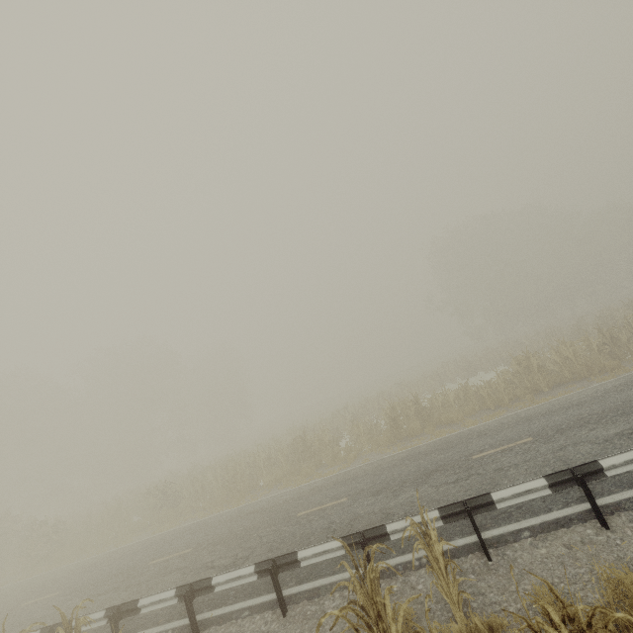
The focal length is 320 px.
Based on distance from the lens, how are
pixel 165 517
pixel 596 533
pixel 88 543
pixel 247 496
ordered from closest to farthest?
1. pixel 596 533
2. pixel 247 496
3. pixel 165 517
4. pixel 88 543

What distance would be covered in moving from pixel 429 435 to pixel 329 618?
10.1m

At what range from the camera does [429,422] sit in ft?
53.3

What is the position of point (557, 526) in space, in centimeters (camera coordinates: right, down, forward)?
(434, 378, 570)

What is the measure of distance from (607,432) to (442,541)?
20.9ft

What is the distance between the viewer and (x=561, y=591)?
4.11 meters

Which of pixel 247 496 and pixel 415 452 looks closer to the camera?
pixel 415 452

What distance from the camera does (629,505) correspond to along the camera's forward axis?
552 cm

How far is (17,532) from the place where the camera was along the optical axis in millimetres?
21172

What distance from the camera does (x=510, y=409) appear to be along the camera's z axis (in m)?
13.7

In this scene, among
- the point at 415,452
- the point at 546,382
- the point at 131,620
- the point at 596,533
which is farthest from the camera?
the point at 546,382

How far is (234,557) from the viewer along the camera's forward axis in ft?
29.9

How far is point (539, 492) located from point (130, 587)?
11.9 meters

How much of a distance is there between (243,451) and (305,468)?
859 centimetres

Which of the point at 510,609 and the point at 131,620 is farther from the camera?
the point at 131,620

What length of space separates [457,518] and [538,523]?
1443mm

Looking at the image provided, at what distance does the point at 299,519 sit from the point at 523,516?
254 inches

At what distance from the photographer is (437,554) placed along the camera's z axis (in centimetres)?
473

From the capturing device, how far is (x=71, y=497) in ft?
114

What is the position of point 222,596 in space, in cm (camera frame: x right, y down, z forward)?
(-223, 661, 746)

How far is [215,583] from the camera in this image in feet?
22.4

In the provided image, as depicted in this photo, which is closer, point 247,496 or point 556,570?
point 556,570
